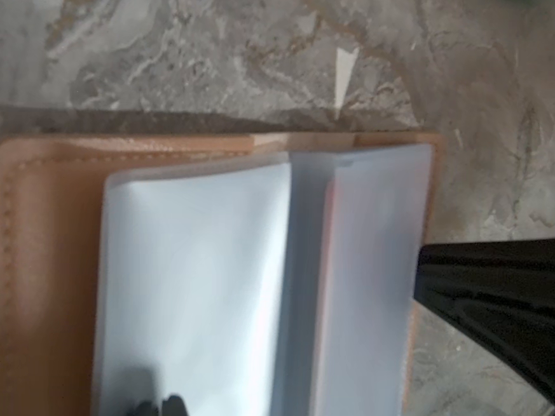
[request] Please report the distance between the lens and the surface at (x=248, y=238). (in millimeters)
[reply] 111 millimeters
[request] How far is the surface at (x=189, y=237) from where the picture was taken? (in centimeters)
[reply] 9.5 centimeters
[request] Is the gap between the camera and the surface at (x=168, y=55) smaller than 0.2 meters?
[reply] Yes
